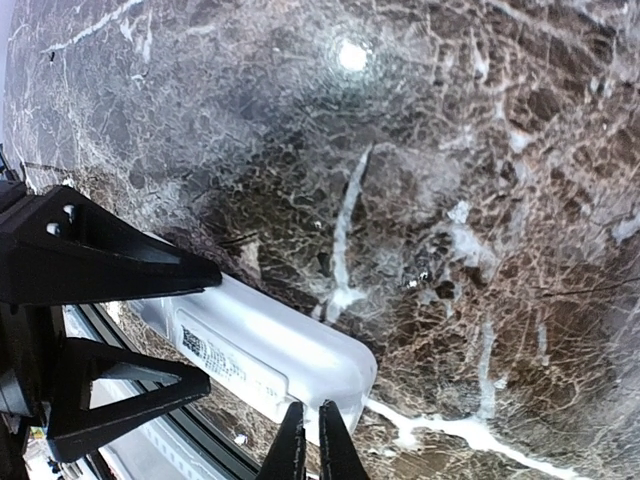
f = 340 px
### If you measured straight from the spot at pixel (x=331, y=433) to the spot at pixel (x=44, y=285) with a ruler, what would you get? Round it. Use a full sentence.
The estimated distance from the spot at pixel (x=44, y=285) to the spot at pixel (x=331, y=433) is 9 centimeters.

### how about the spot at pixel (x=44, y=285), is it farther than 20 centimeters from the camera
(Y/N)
N

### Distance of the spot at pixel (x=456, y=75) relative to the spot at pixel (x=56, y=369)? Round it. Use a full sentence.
A string stretched from the spot at pixel (x=56, y=369) to the spot at pixel (x=456, y=75) would measure 19 centimeters.

